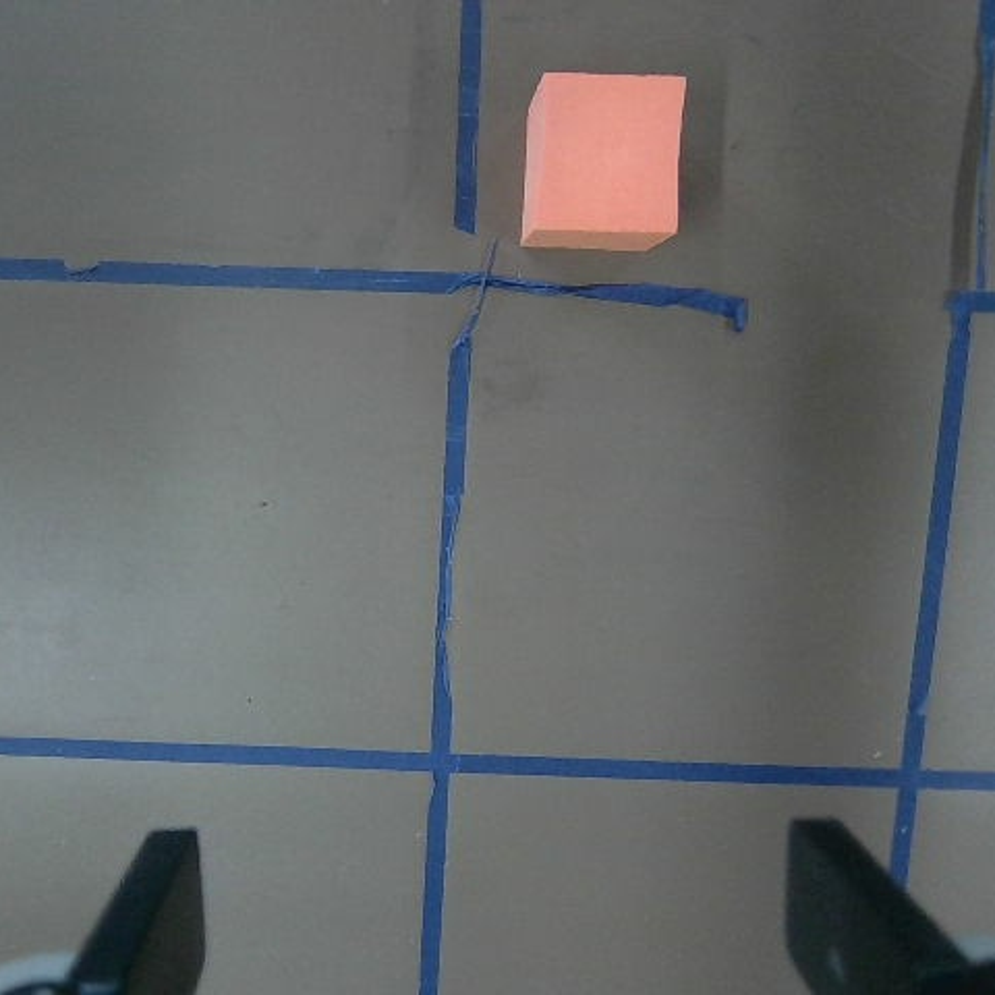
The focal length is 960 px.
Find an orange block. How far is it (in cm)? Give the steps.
Position in the image: (604, 133)
Endpoints: (599, 248), (608, 74)
Span in pixels = √((608 - 599)² + (248 - 74)²) = 174 px
Real span ≈ 6.9 cm
Depth = focal length · real span / span in pixels = 960 · 6.9 / 174 = 38.1 cm
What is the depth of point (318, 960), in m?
0.51
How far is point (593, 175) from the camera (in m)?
0.39
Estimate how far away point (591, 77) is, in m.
0.39
